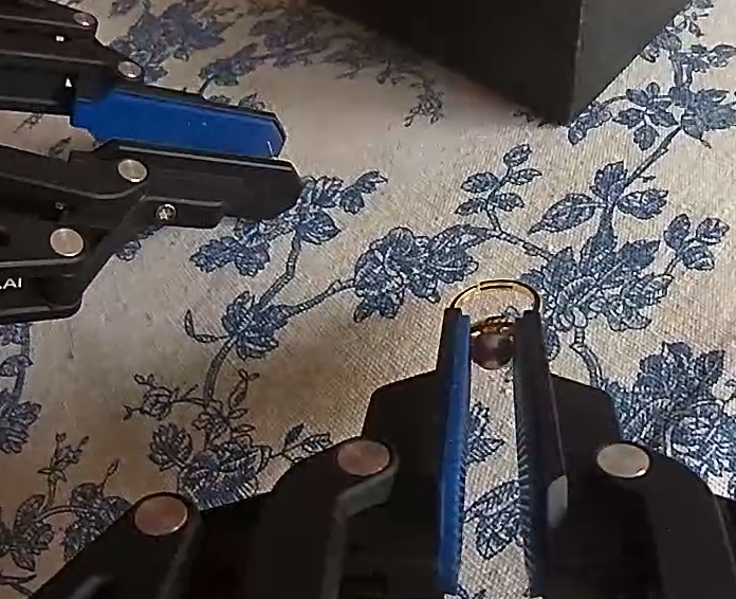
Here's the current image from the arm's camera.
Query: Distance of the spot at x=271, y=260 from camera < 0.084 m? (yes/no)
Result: No.
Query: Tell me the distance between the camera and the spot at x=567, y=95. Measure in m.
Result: 0.168
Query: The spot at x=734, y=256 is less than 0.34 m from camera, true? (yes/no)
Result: Yes.
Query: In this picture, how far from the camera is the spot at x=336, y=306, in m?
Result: 0.163
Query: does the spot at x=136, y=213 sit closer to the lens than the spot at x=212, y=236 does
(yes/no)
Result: Yes.
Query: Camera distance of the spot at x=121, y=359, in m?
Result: 0.164
